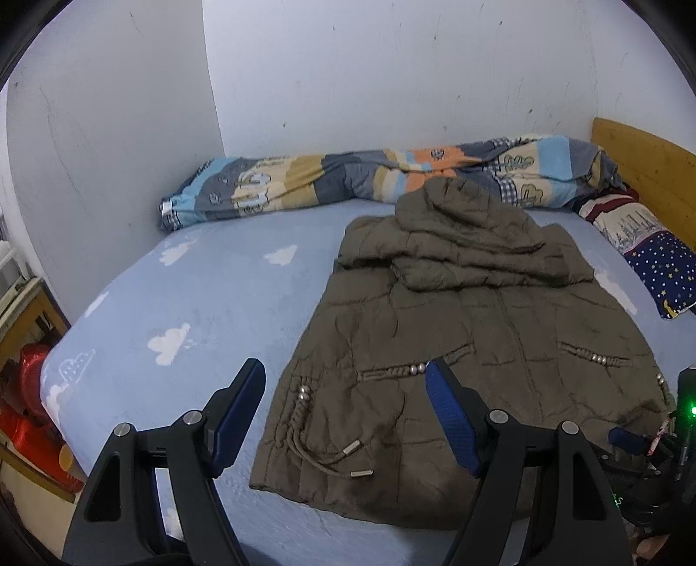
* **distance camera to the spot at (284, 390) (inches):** 10.3
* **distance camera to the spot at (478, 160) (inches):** 28.0
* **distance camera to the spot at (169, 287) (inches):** 20.5
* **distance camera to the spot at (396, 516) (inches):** 6.1
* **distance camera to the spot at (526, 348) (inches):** 10.3
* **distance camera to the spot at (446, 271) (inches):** 14.2
